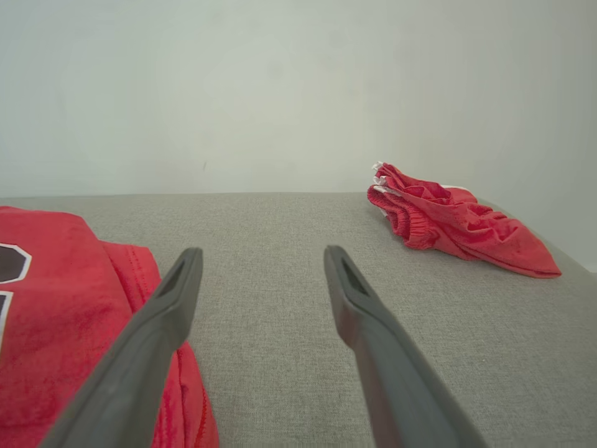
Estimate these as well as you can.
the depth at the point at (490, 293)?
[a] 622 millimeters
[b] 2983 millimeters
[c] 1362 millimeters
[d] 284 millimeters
d
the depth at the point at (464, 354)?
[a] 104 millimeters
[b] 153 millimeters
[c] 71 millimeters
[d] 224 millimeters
d
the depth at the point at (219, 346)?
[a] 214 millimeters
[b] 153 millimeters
a
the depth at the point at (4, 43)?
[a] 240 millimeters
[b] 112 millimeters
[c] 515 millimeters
c
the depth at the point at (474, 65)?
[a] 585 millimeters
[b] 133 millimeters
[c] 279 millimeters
a
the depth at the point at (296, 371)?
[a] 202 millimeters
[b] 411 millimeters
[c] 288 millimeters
a
